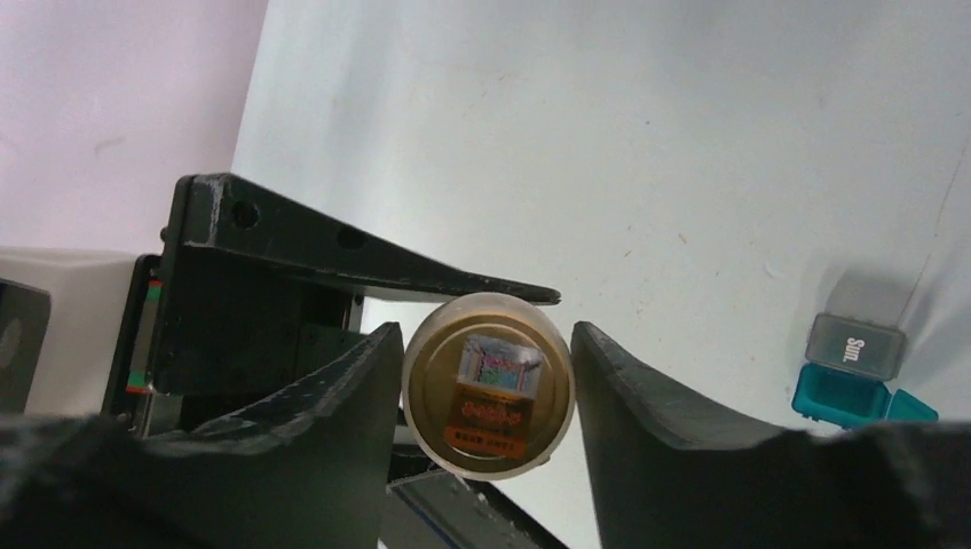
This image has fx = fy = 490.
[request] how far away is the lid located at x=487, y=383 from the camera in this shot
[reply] 11.5 centimeters
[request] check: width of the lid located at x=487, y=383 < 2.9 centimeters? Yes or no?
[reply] no
